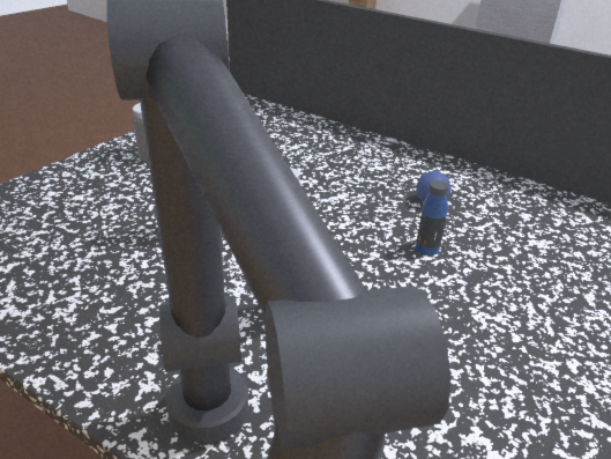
Of point (x=205, y=413) and the bottle at (x=432, y=219), the more distant from the viewpoint is the bottle at (x=432, y=219).
In this image, the depth of point (x=296, y=205) is roughly 304 mm.
Of point (x=214, y=2) and point (x=299, y=406), the more remote from the camera is point (x=214, y=2).
Between point (x=240, y=125) and point (x=228, y=370), the one that lies farther from the camera is point (x=228, y=370).
Looking through the camera, point (x=548, y=424) is about 657 mm away.
The bottle at (x=432, y=219) and point (x=205, y=413) are 481 mm apart.
Straight-line distance, point (x=296, y=205) to point (x=214, y=2): 180 mm.
